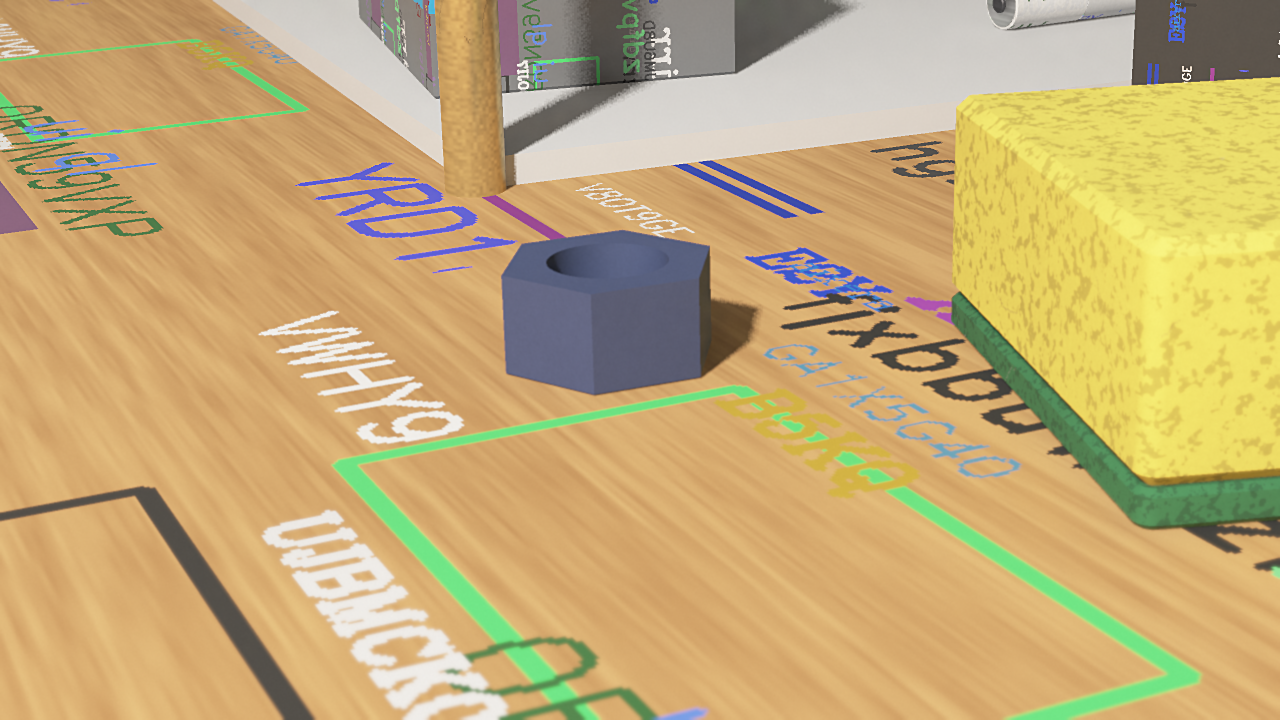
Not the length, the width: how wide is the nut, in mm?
34 mm.
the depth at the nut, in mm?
338 mm.
